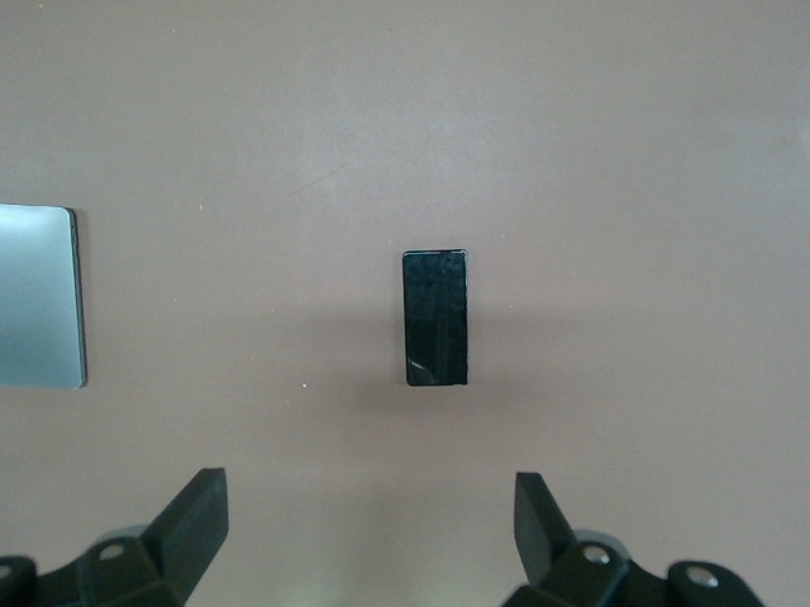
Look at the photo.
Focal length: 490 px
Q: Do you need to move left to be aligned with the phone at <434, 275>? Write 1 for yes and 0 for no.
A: 0
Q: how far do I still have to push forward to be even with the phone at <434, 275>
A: approx. 39.9 cm
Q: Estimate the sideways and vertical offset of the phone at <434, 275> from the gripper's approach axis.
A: right by 4.4 cm, up by 4.8 cm
